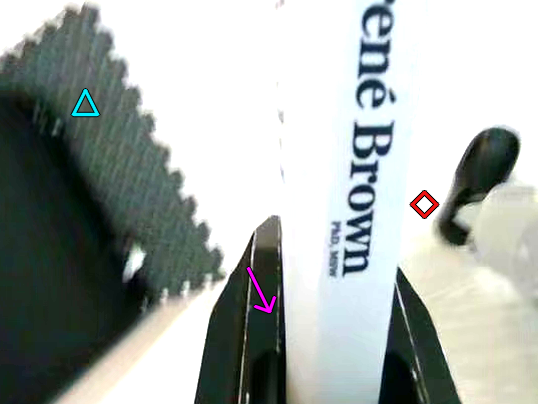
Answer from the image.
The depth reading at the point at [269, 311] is 2.8 inches.
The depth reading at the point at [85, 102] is 28.6 inches.
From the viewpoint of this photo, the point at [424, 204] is 23.6 inches away.
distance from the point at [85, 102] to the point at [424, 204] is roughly 23.5 inches
